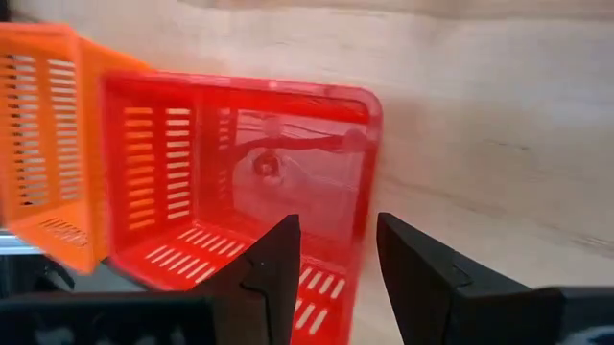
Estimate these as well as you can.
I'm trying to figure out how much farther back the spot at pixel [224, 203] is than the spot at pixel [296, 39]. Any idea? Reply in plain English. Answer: The additional distance from the camera to the spot at pixel [224, 203], beyond the spot at pixel [296, 39], is 1.5 inches.
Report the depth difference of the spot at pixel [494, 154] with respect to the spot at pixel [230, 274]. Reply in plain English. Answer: Seen from the camera, the spot at pixel [494, 154] lies further off than the spot at pixel [230, 274] by about 3.0 inches.
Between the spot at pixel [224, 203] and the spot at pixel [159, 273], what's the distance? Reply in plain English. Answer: A string stretched from the spot at pixel [224, 203] to the spot at pixel [159, 273] would measure 2.3 inches.
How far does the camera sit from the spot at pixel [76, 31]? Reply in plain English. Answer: The distance between the camera and the spot at pixel [76, 31] comes out to 10.2 inches.
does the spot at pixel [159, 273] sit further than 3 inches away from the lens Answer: Yes
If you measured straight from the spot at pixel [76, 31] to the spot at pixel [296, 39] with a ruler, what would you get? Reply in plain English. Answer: The vector from the spot at pixel [76, 31] to the spot at pixel [296, 39] has a length of 8.4 inches.
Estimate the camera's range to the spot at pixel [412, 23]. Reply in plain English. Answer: The image puts the spot at pixel [412, 23] at a depth of 5.8 inches.
